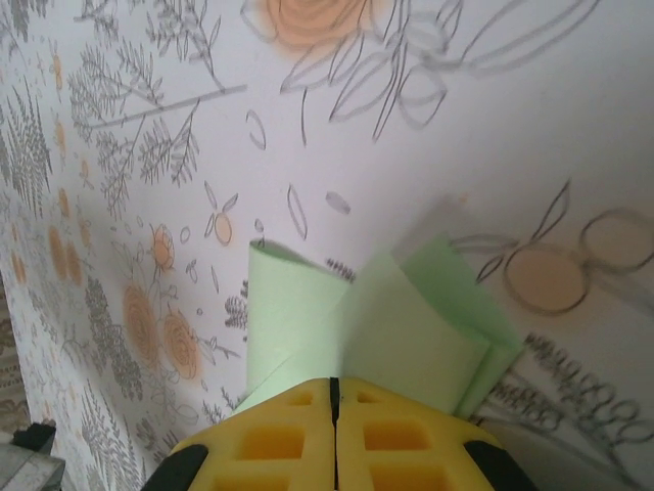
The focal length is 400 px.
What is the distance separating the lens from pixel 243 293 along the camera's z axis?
11.9 centimetres

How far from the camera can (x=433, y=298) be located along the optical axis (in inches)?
2.91

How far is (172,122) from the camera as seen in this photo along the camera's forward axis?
132mm

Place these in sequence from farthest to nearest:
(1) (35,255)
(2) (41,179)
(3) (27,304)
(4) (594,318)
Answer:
(3) (27,304) > (1) (35,255) > (2) (41,179) > (4) (594,318)

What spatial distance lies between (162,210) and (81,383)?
234 mm

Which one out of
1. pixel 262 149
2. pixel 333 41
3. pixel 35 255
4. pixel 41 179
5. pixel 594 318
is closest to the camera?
pixel 594 318

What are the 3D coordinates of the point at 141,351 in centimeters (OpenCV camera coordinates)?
(-9.2, 5.2, 19.3)

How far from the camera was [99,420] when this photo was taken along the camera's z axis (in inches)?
11.03

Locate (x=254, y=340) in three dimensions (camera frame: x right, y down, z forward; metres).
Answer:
(-0.022, 0.028, 0.118)

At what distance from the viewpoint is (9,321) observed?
0.610m

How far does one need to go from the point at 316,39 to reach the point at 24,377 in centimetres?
68.4

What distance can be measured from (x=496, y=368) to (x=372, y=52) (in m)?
0.061

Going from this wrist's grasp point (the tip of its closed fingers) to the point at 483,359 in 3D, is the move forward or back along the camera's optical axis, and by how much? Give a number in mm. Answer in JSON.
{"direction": "back", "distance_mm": 25}

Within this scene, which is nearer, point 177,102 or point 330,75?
point 330,75

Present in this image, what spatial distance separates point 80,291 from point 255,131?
0.218 meters

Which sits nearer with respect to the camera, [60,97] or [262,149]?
[262,149]

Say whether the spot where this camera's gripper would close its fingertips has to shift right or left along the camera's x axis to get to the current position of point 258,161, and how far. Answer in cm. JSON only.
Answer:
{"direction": "left", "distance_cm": 2.0}

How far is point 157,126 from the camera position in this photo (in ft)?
0.460

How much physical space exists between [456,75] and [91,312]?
0.258 m

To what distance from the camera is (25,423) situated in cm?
64.7

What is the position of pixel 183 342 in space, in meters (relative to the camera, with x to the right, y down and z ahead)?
(-0.057, 0.038, 0.156)

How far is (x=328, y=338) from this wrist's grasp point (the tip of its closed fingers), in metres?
0.014

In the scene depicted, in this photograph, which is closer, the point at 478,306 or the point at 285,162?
the point at 478,306

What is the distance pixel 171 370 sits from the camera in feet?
0.558

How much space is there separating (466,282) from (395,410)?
0.027 metres

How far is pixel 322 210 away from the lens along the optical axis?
90 mm

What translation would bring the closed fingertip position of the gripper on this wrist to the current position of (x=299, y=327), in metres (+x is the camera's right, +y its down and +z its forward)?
(-0.009, -0.015, 0.009)
